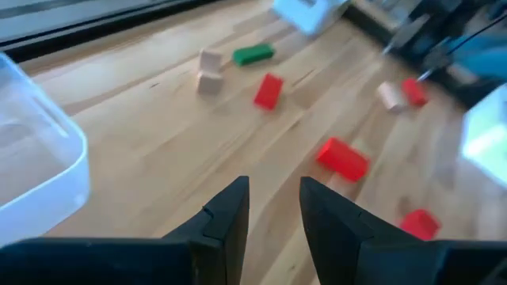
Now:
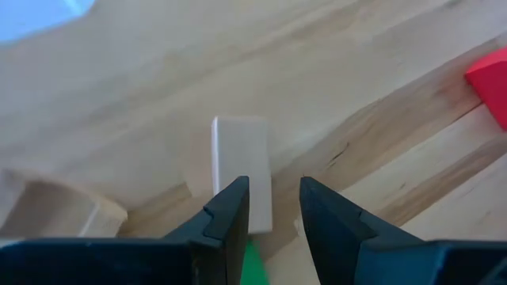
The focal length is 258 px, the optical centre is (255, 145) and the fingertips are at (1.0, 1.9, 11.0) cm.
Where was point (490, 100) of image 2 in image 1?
[336, 168]
